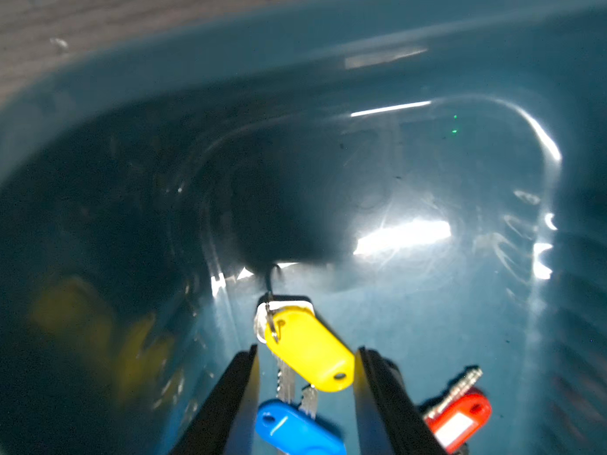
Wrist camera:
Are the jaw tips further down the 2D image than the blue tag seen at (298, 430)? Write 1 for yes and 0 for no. 0.
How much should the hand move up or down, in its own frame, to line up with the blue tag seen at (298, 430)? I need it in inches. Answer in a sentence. In the gripper frame, the vertical correction needed to align with the blue tag seen at (298, 430) is 2.3 in down.
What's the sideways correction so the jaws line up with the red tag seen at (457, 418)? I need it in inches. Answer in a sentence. Laterally, the red tag seen at (457, 418) lies away from the gripper tips by 2.8 in to the right.
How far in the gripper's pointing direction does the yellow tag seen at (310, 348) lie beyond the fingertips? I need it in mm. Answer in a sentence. Counting only the direction the gripper points, the yellow tag seen at (310, 348) is ahead of the jaw tips by 18 mm.
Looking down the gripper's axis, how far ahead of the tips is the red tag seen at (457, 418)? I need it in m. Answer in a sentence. Looking down the gripper's axis, the fingertips are behind the red tag seen at (457, 418) by 0.016 m.
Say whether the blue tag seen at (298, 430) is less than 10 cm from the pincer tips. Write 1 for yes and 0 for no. 1
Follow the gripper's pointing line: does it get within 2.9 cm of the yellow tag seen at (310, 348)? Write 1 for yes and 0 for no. 1
